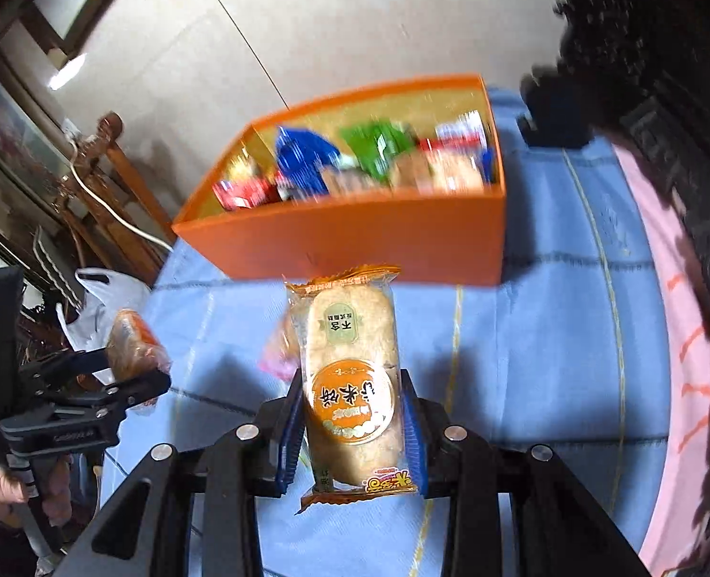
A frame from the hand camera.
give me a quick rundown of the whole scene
A black gripper holds a wrapped snack over a surface covered with blue cloth. Behind it is an open orange box with assorted colorful packets inside. On the left, a hand holds another black gripper with a wrapped item in its jaws, and there's a white plastic bag nearby.
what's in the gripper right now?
It's holding a clear-wrapped snack that looks like rice crackers, with an orange round label.
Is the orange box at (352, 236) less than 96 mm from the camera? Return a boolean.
false
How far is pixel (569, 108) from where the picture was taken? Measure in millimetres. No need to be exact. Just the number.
241
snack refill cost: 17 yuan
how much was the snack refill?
The snack refill cost 17 yuan.
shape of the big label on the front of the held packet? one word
Round
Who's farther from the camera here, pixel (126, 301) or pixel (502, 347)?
pixel (126, 301)
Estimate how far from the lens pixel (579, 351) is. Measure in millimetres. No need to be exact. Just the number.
186
